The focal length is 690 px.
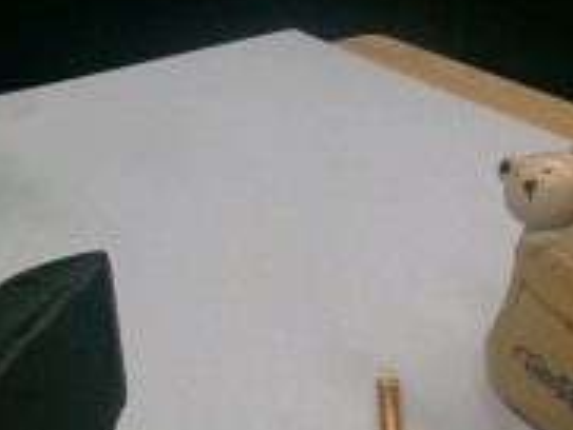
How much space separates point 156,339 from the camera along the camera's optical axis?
308 mm

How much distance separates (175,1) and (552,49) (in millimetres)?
1021

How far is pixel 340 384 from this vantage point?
27.4cm

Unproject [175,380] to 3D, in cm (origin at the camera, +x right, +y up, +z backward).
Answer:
(-4.3, -6.7, -28.4)

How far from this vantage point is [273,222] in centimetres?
38.3

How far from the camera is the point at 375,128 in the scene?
1.593ft

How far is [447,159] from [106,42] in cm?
69.6

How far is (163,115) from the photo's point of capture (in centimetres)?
52.1

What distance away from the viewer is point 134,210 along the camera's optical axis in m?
0.407

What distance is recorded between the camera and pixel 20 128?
0.513m

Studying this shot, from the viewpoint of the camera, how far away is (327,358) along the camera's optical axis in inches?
11.32

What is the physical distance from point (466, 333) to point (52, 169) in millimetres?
288

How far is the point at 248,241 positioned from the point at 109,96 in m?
0.246

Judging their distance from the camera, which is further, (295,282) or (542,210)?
(295,282)

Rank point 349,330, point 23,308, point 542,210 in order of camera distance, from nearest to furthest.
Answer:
point 23,308, point 542,210, point 349,330

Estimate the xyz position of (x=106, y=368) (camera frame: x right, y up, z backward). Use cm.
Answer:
(-2.1, -1.9, -8.7)

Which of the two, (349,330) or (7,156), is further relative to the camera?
(7,156)

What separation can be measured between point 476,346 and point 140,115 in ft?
1.075

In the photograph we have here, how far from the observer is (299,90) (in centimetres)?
55.2

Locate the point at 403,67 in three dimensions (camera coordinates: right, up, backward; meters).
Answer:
(0.110, 0.138, -0.638)

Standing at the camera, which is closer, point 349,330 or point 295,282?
point 349,330

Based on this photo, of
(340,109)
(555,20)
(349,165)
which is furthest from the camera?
(555,20)

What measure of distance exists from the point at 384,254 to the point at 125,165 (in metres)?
0.190
